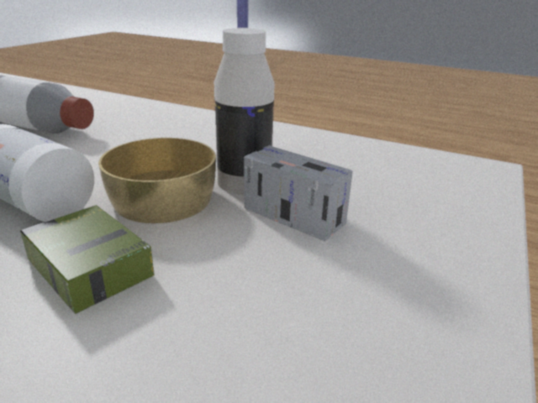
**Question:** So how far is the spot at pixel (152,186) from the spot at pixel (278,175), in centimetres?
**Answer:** 8 centimeters.

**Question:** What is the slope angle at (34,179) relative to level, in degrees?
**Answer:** 90 deg.

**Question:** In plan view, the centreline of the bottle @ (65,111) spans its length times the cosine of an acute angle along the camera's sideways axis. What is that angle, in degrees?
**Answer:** 24 deg.

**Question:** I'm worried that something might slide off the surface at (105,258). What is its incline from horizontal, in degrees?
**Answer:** 0 deg.

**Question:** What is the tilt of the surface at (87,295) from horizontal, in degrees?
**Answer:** 90 deg.

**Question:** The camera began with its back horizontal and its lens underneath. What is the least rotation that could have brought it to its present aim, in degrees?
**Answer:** 62 deg.

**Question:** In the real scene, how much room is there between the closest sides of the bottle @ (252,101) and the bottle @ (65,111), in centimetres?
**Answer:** 16 centimeters.

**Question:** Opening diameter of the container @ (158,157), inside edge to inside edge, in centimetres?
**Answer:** 8 centimeters.

